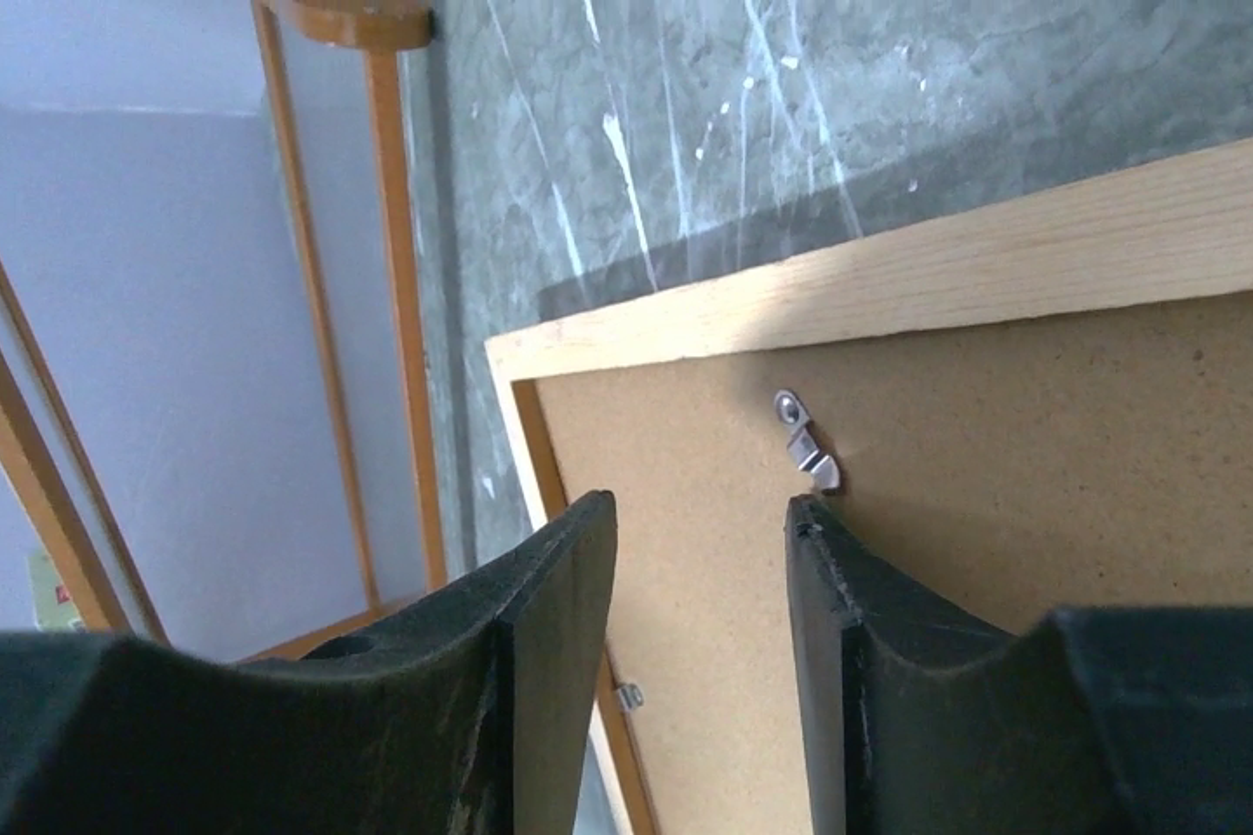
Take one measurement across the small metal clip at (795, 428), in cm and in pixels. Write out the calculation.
Actual size: about 2.2 cm
Edge pixels: (776, 394), (832, 491)
Size in the image = sqrt((832 - 776)^2 + (491 - 394)^2) = 112 px
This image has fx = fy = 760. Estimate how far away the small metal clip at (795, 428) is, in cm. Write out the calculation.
Distance from the camera = focal length * actual size / size in the image = 760 * 2.2 / 112 = 14.9 cm
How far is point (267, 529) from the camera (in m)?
0.58
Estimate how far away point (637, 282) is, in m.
0.20
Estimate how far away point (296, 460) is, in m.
0.59
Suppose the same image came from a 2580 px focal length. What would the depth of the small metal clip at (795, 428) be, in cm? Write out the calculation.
Distance from the camera = focal length * actual size / size in the image = 2580 * 2.2 / 112 = 50.7 cm
